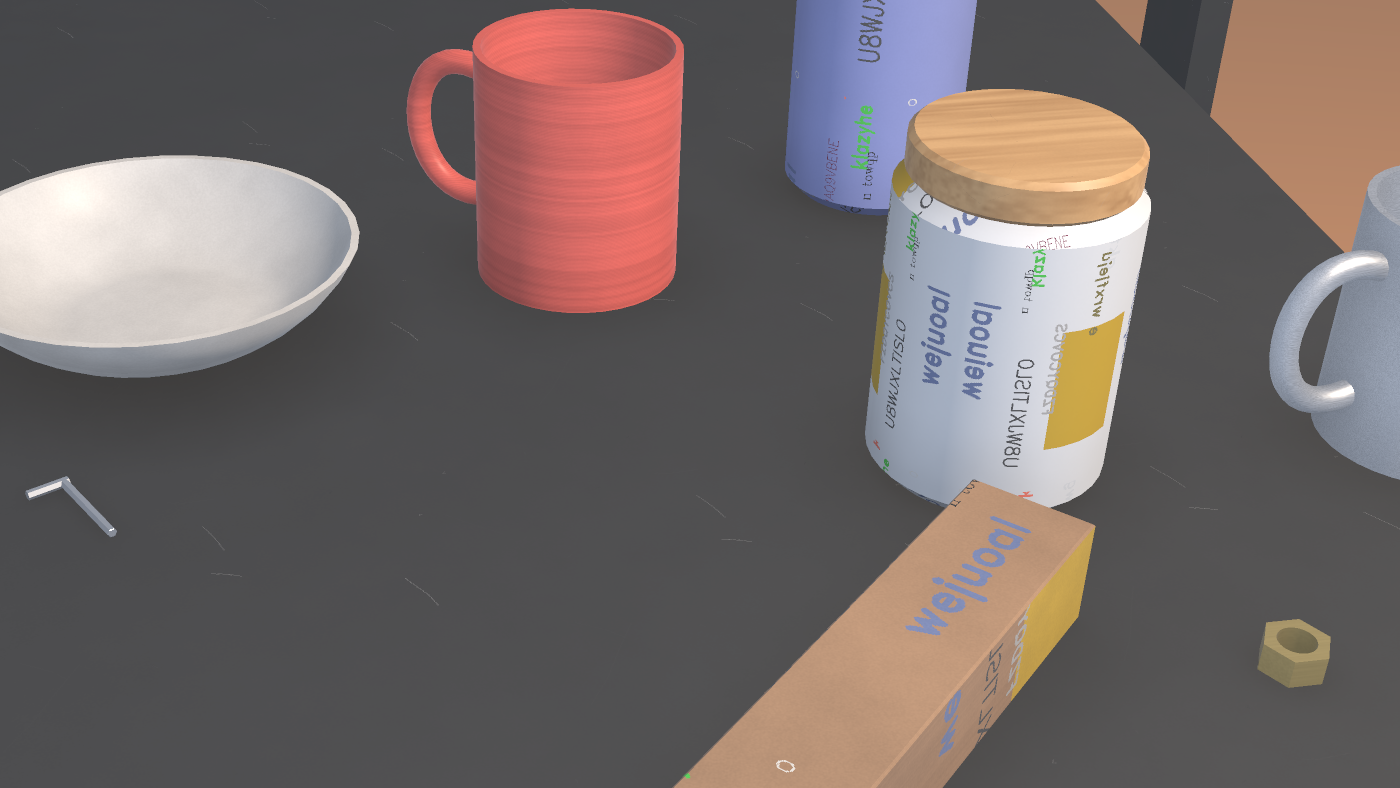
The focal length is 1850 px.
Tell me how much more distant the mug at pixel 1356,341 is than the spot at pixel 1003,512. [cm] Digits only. 8.6
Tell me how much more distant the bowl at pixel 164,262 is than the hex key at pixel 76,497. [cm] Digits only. 13.6
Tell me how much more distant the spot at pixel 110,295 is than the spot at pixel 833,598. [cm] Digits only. 13.8
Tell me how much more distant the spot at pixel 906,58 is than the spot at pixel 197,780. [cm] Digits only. 27.0
